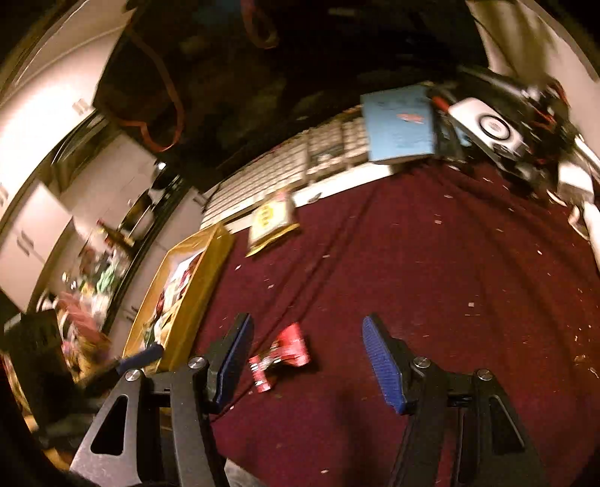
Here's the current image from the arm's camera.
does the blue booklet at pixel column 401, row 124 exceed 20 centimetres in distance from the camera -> Yes
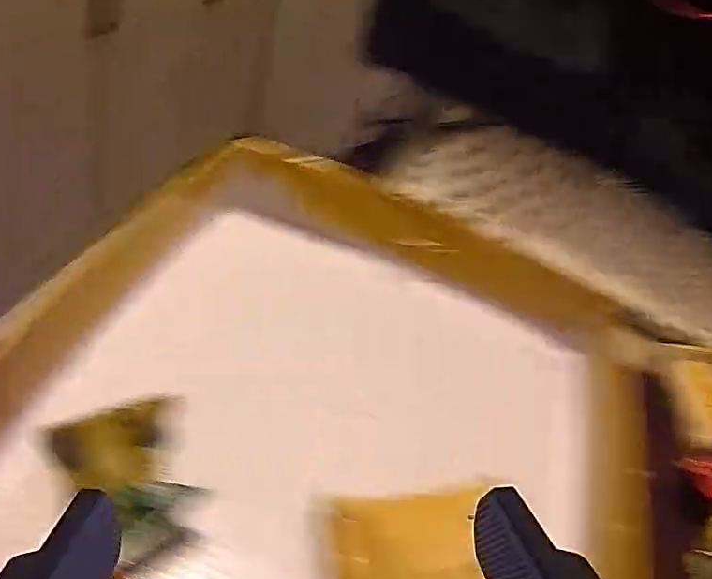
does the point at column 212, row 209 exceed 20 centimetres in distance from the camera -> Yes
